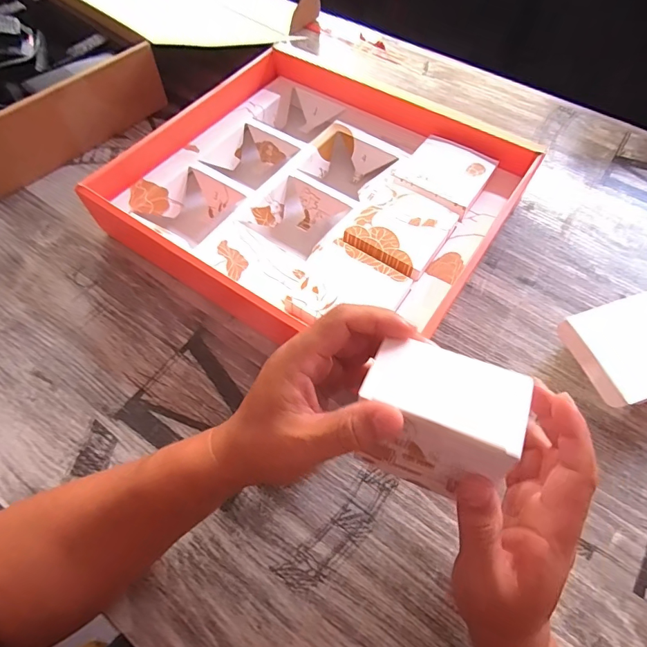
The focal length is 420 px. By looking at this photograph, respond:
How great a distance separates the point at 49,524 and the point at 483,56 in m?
2.80

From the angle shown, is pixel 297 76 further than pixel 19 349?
Yes

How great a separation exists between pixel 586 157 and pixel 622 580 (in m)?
0.48

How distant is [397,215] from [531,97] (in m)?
0.38

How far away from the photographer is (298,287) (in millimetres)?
388

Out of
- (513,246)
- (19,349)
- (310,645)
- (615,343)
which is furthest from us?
(513,246)

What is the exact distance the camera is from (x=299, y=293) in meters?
0.38

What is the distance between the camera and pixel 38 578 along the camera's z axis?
257mm

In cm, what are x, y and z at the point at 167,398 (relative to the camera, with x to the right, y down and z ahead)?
(-14.4, 6.9, 38.9)

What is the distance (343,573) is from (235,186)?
390 mm

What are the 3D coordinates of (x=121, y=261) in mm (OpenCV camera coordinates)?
(-223, -68, 466)

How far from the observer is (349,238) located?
418mm

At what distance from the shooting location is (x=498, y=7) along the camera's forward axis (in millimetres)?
2182

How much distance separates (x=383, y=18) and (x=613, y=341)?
8.192 ft

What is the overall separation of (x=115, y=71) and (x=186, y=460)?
50.9 cm

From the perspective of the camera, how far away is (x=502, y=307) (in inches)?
17.34

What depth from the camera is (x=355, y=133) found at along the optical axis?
0.52 m

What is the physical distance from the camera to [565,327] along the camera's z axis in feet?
1.23

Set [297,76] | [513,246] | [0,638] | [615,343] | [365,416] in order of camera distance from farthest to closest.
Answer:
[297,76] > [513,246] > [615,343] > [0,638] > [365,416]

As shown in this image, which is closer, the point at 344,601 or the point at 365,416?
the point at 365,416

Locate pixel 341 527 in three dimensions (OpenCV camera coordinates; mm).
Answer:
(14, 163, 339)

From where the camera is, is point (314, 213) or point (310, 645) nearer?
point (310, 645)

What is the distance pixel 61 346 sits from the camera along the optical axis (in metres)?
0.41
